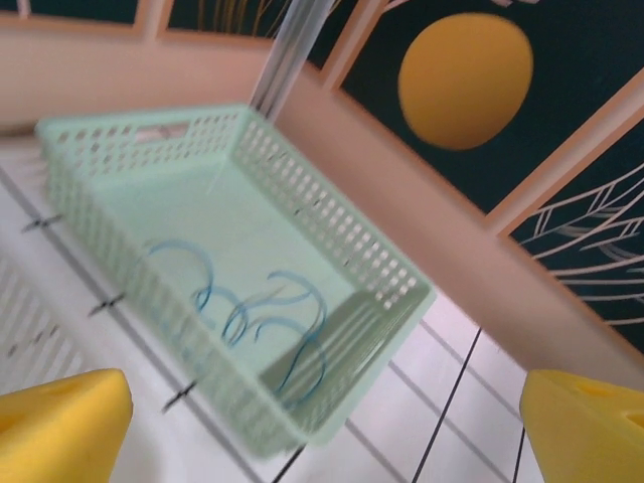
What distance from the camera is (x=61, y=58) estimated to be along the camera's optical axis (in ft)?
1.324

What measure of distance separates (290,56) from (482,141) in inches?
13.19

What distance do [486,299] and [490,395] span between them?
0.173 meters

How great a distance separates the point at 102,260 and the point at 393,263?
0.298 m

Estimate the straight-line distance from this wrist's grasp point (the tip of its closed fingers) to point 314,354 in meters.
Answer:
0.321

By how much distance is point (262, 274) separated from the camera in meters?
0.442

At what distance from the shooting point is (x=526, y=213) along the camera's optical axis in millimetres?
557

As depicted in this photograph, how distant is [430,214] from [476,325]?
0.599ft

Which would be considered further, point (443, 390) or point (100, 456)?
point (443, 390)

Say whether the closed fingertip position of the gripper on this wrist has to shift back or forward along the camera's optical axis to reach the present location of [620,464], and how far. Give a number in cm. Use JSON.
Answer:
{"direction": "back", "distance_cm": 2.9}

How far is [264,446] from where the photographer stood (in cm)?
29.5

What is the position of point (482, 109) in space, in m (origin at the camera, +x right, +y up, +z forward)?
(0.223, 0.185, 0.543)

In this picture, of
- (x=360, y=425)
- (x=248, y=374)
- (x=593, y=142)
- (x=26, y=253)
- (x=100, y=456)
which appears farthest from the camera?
(x=593, y=142)

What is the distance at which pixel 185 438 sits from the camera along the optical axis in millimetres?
298

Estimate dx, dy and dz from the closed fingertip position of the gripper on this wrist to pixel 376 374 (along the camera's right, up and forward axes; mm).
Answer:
(45, -72, 229)

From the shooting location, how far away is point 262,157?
518 mm

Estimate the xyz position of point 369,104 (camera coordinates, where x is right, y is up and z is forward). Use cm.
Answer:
(7.9, 22.1, 62.8)

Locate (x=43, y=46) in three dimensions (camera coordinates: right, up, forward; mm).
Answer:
(-268, 191, 383)

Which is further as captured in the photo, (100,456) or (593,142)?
(593,142)

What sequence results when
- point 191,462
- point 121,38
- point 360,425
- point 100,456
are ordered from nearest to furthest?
point 100,456
point 191,462
point 360,425
point 121,38

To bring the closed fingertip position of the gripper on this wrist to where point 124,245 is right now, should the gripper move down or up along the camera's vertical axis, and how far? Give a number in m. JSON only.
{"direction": "up", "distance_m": 0.033}

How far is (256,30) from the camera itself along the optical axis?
23.06 inches

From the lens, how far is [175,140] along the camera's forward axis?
0.448m

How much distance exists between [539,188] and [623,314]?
0.669 feet

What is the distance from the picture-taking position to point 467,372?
1.661ft

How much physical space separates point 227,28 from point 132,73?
149 mm
